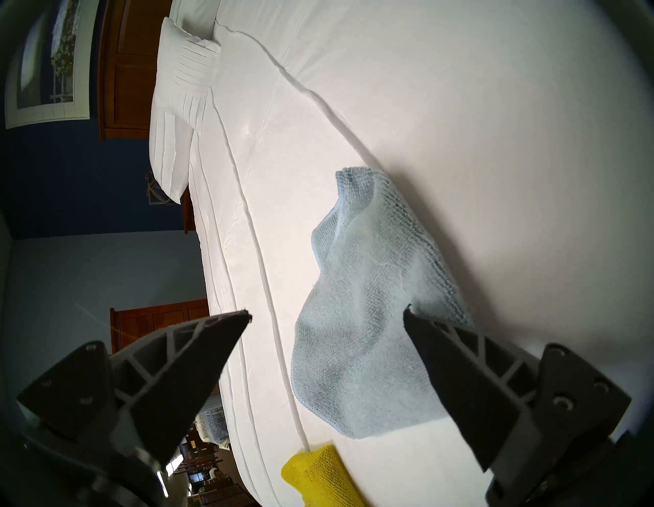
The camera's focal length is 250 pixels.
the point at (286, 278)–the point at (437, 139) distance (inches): 9.0
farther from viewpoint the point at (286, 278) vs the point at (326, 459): point at (286, 278)
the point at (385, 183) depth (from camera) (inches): 5.6
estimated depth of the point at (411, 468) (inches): 5.3
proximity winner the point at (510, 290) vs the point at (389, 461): point at (510, 290)
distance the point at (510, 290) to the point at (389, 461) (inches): 5.6
